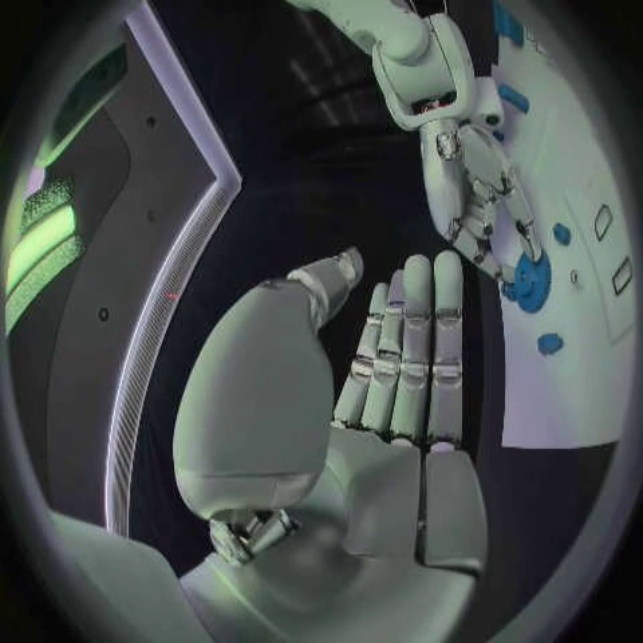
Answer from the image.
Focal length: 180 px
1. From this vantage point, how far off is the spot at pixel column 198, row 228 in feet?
about 4.0 feet
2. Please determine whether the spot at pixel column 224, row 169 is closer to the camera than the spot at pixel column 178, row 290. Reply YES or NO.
NO
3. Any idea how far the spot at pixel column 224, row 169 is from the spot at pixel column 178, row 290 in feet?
about 3.8 feet
